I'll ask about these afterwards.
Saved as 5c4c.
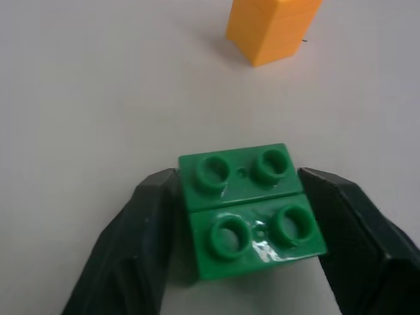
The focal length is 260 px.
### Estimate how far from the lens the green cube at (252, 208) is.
8.0 centimetres

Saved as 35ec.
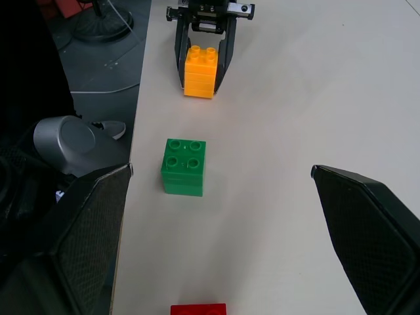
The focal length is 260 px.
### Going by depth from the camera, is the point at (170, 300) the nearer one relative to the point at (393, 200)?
no

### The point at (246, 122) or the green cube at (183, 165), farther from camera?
the point at (246, 122)

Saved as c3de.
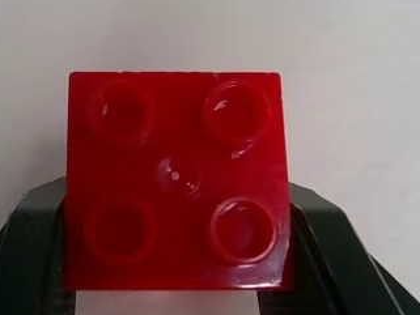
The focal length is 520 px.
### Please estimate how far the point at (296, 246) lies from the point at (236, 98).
2.3 centimetres

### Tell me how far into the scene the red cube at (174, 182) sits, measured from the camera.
7.5 centimetres

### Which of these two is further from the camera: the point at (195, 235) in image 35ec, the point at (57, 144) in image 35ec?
the point at (57, 144) in image 35ec

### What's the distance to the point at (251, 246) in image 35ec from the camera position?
19.1 centimetres

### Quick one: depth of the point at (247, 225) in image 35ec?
20.1 centimetres

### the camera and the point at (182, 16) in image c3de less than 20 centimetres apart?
yes

